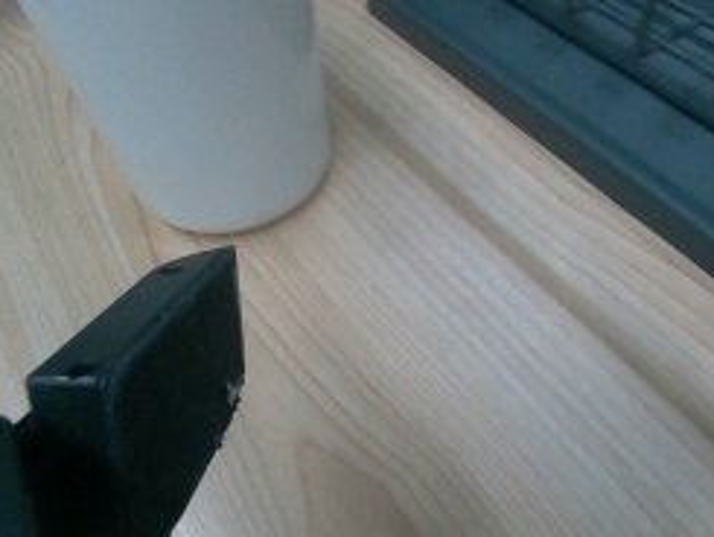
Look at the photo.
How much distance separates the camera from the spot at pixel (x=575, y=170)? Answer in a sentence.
The distance between the lens and the spot at pixel (x=575, y=170) is 0.205 metres.
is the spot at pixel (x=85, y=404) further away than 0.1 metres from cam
No
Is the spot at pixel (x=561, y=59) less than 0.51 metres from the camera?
Yes
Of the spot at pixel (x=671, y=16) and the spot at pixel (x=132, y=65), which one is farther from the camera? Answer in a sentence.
Comparing the spot at pixel (x=671, y=16) and the spot at pixel (x=132, y=65), the more distant object is the spot at pixel (x=671, y=16).
